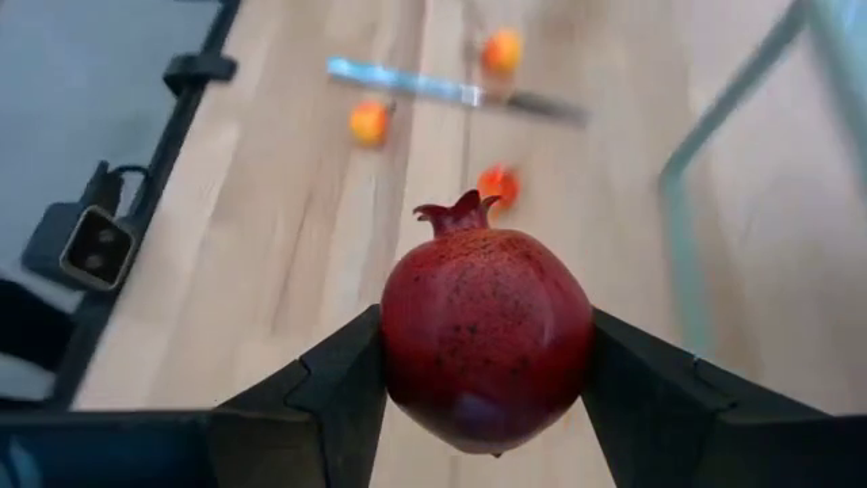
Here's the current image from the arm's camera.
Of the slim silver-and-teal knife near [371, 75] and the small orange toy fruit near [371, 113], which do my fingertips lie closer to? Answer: The small orange toy fruit
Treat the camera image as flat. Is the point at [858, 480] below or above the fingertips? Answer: Below
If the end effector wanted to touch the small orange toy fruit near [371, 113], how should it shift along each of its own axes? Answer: 6.0 cm to the left / 3.4 cm up / 25.6 cm forward
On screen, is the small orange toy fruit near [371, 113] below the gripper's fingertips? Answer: No
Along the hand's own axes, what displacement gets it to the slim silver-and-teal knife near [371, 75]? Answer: 6.6 cm to the left / 6.2 cm up / 31.1 cm forward
